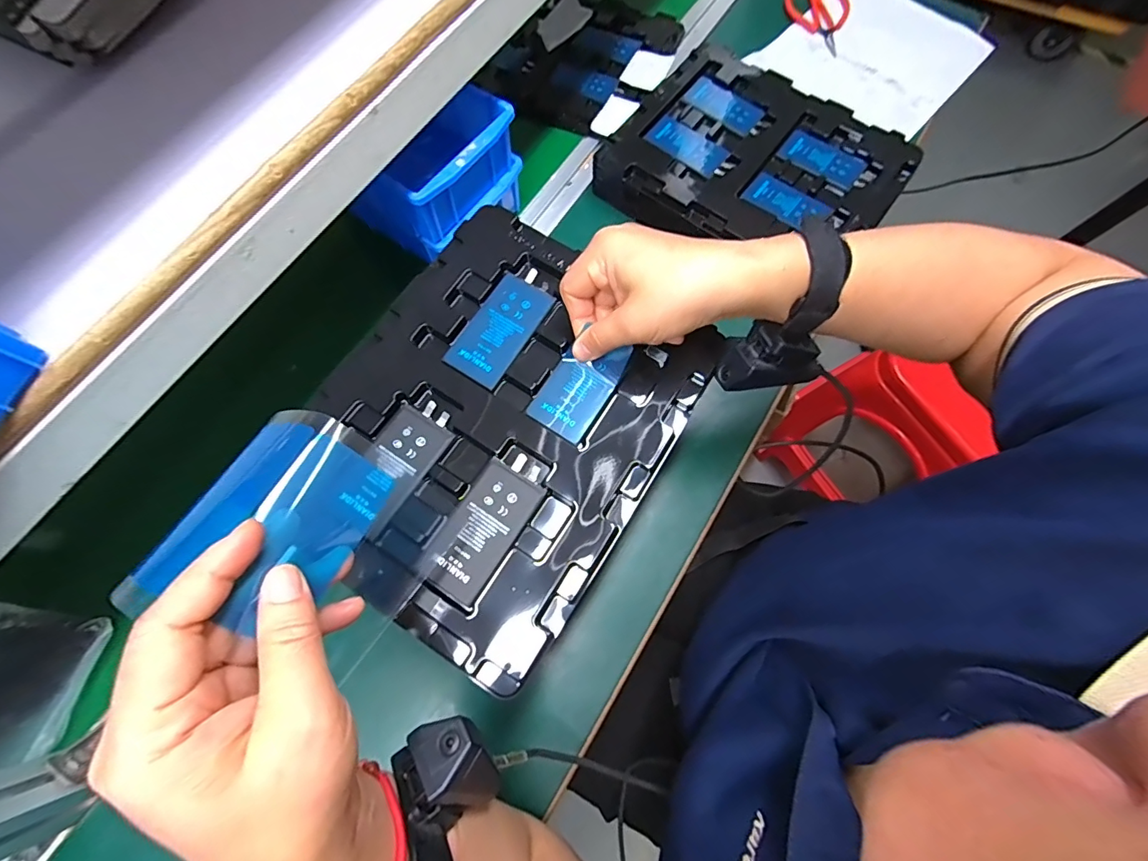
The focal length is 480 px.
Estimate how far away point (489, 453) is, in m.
0.318
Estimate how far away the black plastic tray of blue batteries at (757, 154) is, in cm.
52.7
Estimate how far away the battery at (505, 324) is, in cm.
35.0
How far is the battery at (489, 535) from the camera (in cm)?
30.7
